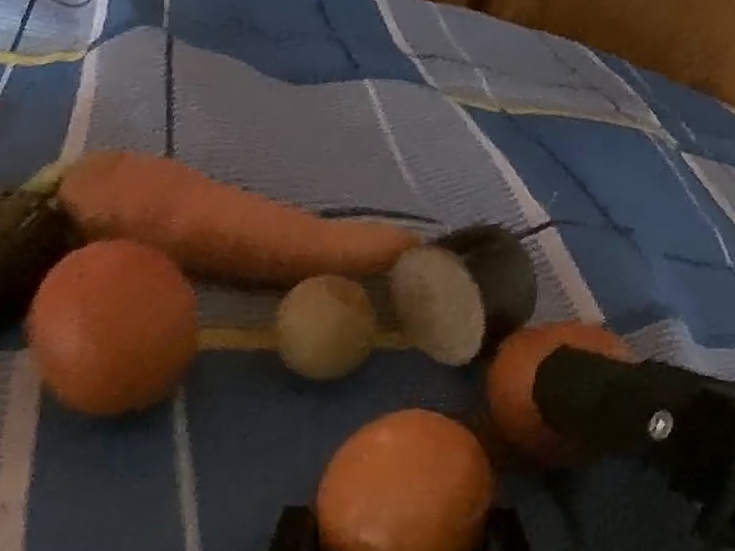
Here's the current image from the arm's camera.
> Suppose the fingers open to 1.5 cm. Is the kiwi too wide to slip between them? Reply YES or NO.
YES
> To drag the kiwi across to the carrot, does it go up or down in the image?
up
> If the camera stays put, does the carrot need to go right or left to end up horizontally centred?
right
